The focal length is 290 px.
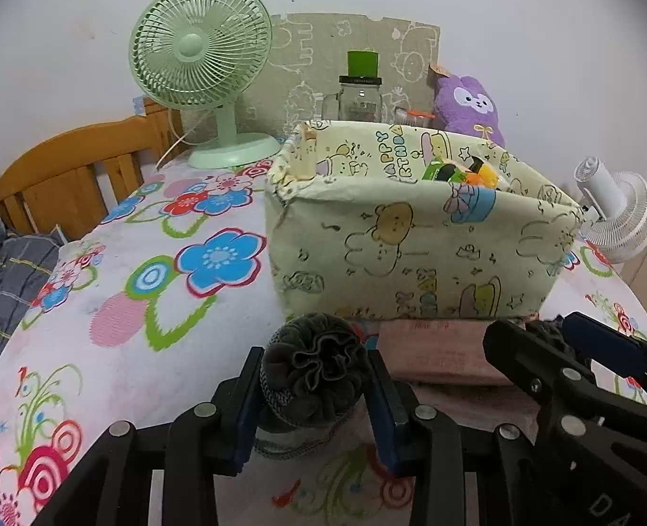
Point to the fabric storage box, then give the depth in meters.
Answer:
[405, 252], 0.151 meters

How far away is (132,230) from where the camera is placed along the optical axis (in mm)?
293

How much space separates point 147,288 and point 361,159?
225 millimetres

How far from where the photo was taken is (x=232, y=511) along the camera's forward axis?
0.10 meters

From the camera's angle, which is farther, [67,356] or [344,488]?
[67,356]

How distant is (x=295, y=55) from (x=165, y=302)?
54.4 centimetres

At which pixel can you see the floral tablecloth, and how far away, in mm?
(129, 309), 196 mm

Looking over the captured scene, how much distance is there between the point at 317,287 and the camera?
16.4 centimetres

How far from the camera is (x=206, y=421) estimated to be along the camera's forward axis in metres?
0.07

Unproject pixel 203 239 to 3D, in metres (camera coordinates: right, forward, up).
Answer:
(-0.118, 0.273, 0.024)

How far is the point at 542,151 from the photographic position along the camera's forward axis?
58.0cm

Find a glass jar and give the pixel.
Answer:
[360, 100]

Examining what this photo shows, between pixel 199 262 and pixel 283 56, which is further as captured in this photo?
pixel 283 56

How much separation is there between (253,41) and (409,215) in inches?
14.25

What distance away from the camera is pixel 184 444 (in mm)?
57

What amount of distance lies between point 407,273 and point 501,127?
652mm

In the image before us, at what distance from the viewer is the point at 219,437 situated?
6.6 cm

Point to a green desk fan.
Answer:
(201, 53)

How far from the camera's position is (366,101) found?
0.43m

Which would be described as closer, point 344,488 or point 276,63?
point 344,488

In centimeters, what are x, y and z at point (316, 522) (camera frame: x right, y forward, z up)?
(-0.2, 9.3, -11.7)
